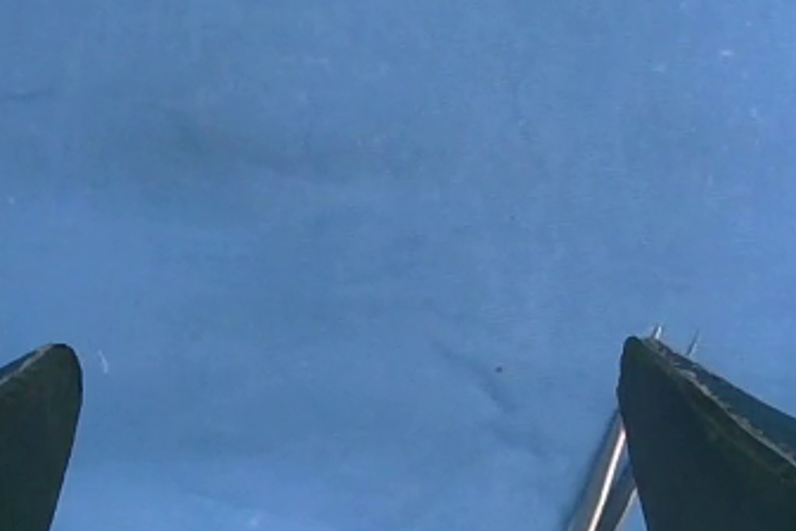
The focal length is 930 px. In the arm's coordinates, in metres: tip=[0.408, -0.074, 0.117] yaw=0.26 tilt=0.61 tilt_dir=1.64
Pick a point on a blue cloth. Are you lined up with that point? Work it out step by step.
Blue cloth: pixel (321, 24)
Spot straight below the gripper: (317, 210)
Gap right in the picture ≈ 0.001 m
Gap up in the picture ≈ 0.046 m
Picture right, in the arm's axes = (cos(yaw), sin(yaw)) = (cos(0.26), sin(0.26)) = (0.966, 0.257)
Picture up, in the arm's axes = (-sin(yaw), cos(yaw)) = (-0.257, 0.966)
Move = gap right * picture right + gap up * picture up = 0.001 * (0.966, 0.257) + 0.046 * (-0.257, 0.966) = (-0.011, 0.045) m
Goal = tip + move = (0.408, -0.074) + (-0.011, 0.045) = (0.397, -0.029) m
Distance to move = sqrt((-0.011)^2 + 0.045^2) = 0.046 m
Lined up (within 0.02 m)? 0.046 >= 0.02, so no
